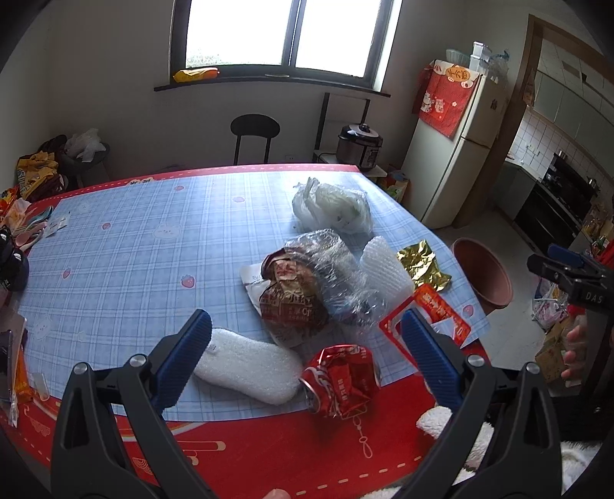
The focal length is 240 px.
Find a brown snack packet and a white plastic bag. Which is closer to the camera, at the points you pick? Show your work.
Brown snack packet: pixel (295, 314), depth ~ 29.4 cm
White plastic bag: pixel (321, 205), depth ~ 46.7 cm
Comparison: 29.4 < 46.7
Closer to the camera: brown snack packet
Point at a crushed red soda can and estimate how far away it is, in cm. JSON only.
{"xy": [340, 378], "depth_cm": 26.7}
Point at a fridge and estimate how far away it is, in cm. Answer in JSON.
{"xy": [442, 167], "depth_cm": 146.8}
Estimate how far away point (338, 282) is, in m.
0.321
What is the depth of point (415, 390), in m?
0.288
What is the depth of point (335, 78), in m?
1.379
